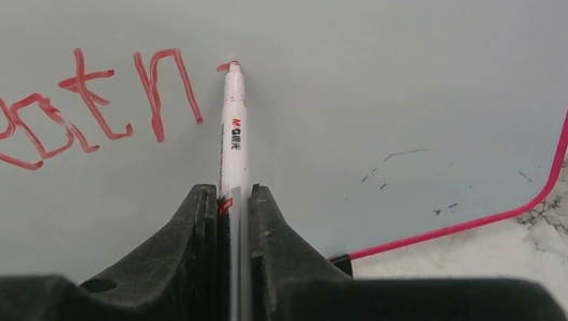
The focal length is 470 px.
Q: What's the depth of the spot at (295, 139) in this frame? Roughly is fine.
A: 23cm.
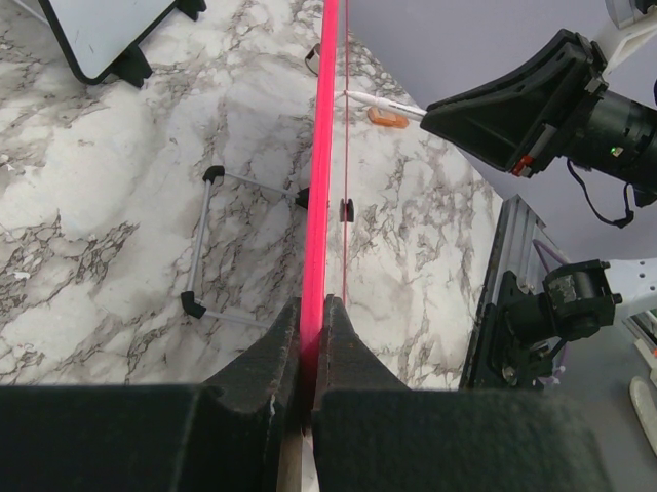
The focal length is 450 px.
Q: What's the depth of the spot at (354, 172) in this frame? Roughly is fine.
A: 58cm.
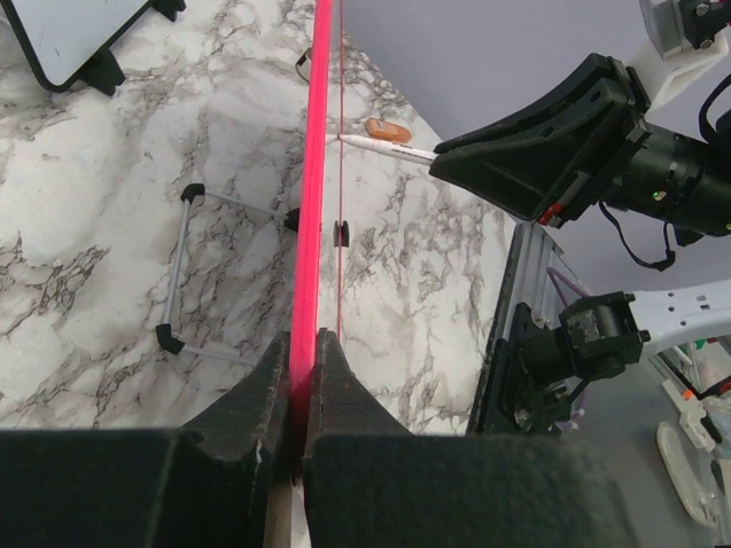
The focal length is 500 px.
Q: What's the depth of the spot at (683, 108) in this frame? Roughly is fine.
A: 71cm.
